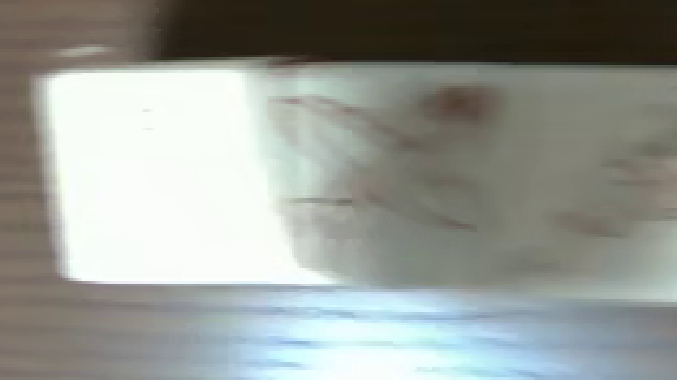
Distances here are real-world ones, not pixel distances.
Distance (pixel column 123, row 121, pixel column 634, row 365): 3.6 inches
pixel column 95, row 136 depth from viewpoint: 4.7 inches
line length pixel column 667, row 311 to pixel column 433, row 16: 2.4 inches
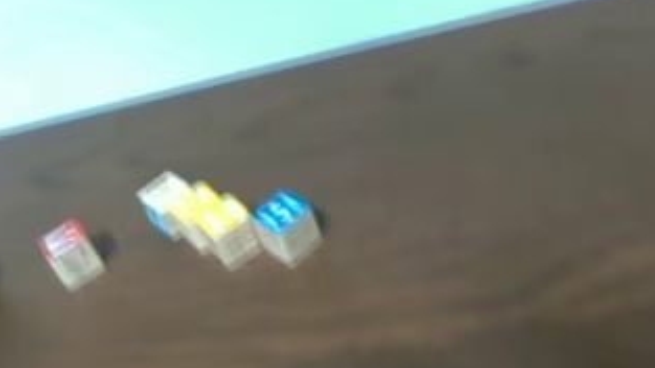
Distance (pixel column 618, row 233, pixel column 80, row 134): 19.3 inches
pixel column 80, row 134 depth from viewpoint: 25.7 inches
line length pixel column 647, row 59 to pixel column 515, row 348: 10.9 inches
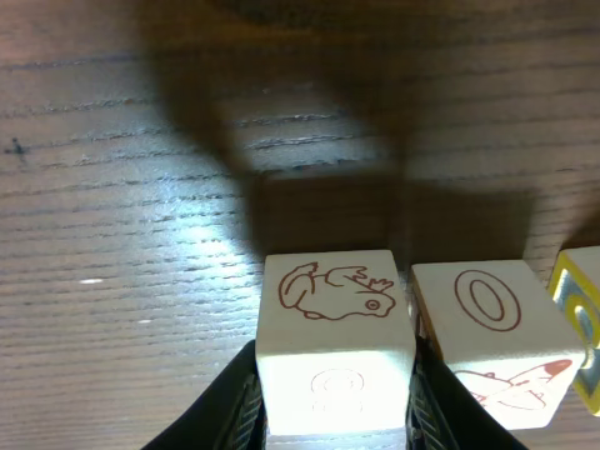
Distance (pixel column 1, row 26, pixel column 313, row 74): 2.2 inches
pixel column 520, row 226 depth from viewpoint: 3.9 inches
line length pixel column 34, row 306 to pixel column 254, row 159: 2.9 inches
